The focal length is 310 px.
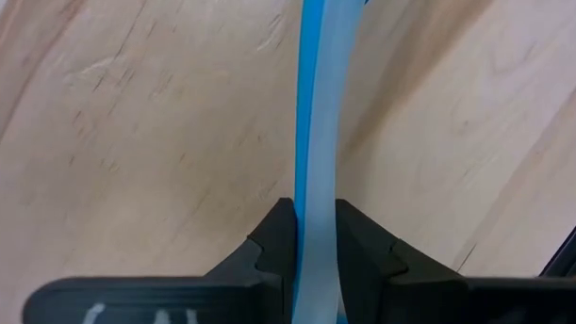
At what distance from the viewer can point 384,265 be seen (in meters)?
0.062

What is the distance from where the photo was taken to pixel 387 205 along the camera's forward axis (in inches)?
4.40

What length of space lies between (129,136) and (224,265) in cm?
5.1

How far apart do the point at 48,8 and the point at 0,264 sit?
0.074 meters

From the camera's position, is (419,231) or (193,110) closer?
(193,110)

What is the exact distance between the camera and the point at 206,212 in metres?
0.099

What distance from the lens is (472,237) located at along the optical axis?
126mm

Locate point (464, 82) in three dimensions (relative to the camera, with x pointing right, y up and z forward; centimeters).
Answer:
(6.2, 2.8, 10.6)

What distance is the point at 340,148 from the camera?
0.324ft

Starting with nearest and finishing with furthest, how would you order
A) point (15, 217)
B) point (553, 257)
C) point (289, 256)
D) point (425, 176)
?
1. point (289, 256)
2. point (15, 217)
3. point (425, 176)
4. point (553, 257)

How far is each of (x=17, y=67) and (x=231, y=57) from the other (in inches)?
2.15

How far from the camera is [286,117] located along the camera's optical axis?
9.6 centimetres

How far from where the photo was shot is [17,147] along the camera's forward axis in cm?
8.3

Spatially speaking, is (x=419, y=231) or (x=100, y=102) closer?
(x=100, y=102)

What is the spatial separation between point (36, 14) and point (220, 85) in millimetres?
48

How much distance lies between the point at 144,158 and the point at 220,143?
0.074ft

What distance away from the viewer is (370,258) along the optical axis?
66 mm

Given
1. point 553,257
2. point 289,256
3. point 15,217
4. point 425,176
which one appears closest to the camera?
point 289,256

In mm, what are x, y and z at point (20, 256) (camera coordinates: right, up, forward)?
(-79, -28, 90)

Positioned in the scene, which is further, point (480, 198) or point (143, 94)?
point (480, 198)

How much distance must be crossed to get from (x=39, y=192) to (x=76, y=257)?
0.074 ft

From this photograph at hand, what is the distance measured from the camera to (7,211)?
0.282 feet

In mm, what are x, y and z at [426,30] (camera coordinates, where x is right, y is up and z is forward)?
(45, 42, 97)
